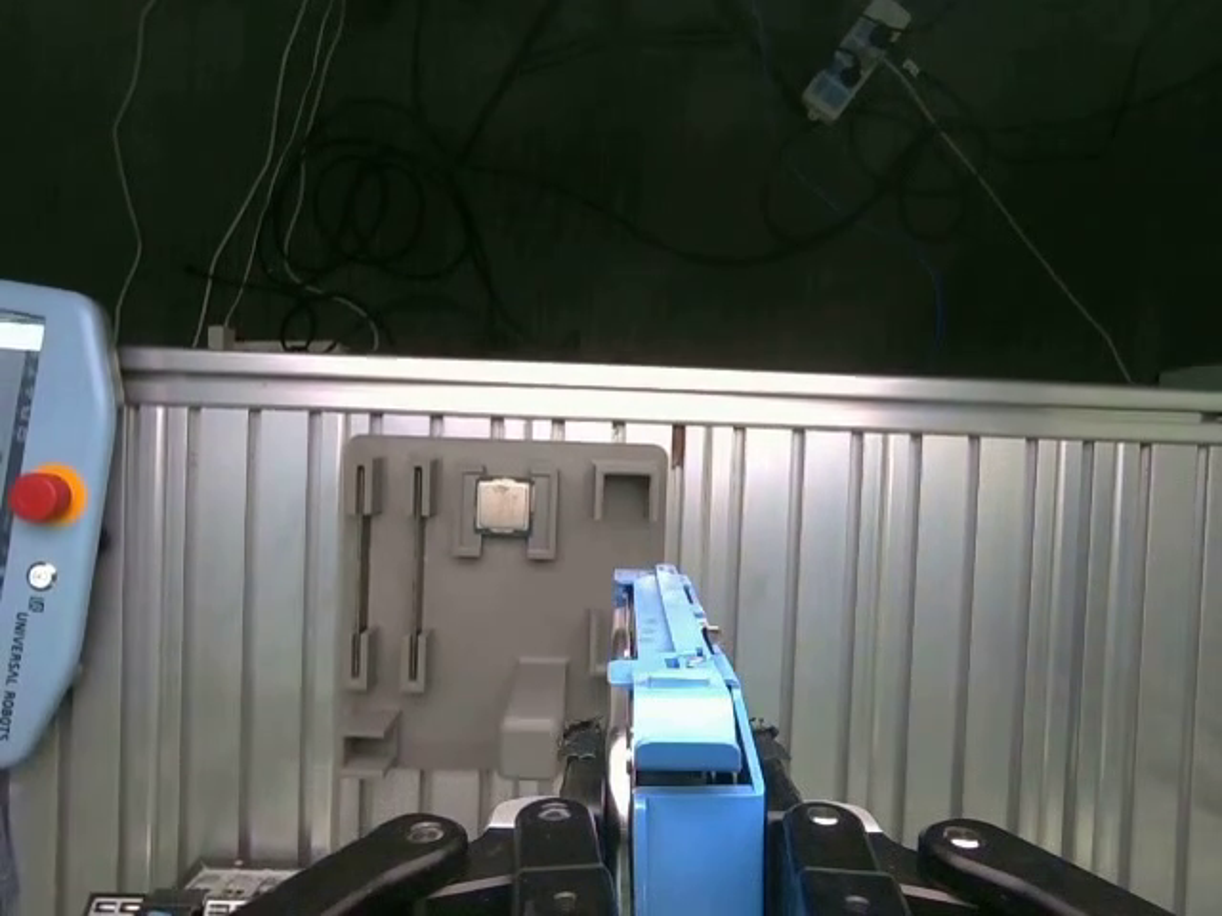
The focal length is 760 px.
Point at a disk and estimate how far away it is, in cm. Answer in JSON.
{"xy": [673, 697], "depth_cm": 13.3}
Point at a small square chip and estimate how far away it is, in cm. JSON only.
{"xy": [505, 504], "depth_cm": 47.9}
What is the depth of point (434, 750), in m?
0.494
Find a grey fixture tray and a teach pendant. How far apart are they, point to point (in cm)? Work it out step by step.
Grey fixture tray: pixel (501, 613), depth: about 49.2 cm
Teach pendant: pixel (39, 552), depth: about 45.3 cm
Difference in the image plane: about 27.9 cm
Depth difference = 49.2 - 45.3 = 3.9 cm
Total distance = sqrt(difference in the image plane^2 + depth difference^2) = sqrt(27.9^2 + 3.9^2) = 28.2 cm
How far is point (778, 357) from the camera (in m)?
1.332
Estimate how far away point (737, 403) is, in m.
0.502
